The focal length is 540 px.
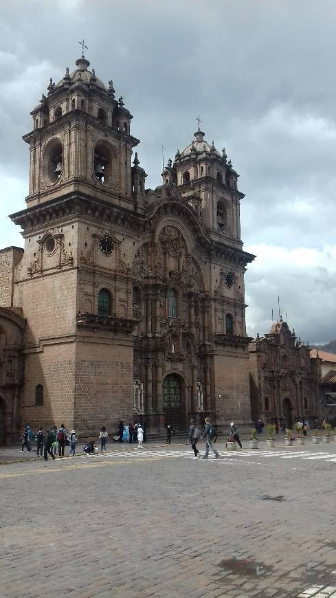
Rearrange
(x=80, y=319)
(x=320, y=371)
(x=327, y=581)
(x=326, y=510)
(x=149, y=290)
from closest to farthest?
1. (x=327, y=581)
2. (x=326, y=510)
3. (x=80, y=319)
4. (x=149, y=290)
5. (x=320, y=371)

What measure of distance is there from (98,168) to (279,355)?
29.6 m

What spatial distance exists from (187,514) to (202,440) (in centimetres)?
2677

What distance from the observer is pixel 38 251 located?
37.4 meters

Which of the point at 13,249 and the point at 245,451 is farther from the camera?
the point at 13,249

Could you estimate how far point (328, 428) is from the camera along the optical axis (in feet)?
125

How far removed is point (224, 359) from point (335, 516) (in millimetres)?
35536

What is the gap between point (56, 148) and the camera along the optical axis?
39.6m

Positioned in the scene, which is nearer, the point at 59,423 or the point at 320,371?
the point at 59,423

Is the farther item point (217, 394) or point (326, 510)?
point (217, 394)

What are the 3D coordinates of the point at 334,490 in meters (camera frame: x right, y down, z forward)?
(4.62, 5.31, 15.10)

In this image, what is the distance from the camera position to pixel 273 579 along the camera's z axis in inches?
296

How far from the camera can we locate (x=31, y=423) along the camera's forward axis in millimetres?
34906

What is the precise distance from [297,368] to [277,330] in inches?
197

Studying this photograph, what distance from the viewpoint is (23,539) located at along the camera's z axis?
32.0 ft

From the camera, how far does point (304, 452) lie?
27984 millimetres

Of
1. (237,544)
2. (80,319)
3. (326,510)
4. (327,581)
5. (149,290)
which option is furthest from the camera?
(149,290)

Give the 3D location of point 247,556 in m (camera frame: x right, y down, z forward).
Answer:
(1.26, 4.07, 8.61)

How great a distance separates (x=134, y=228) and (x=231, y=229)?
14.9m

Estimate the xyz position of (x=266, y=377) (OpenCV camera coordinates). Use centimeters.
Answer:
(1019, 816, 5641)

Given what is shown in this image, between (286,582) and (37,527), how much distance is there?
5307mm

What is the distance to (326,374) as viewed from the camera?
6731 centimetres

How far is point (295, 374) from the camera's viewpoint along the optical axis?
6006 centimetres
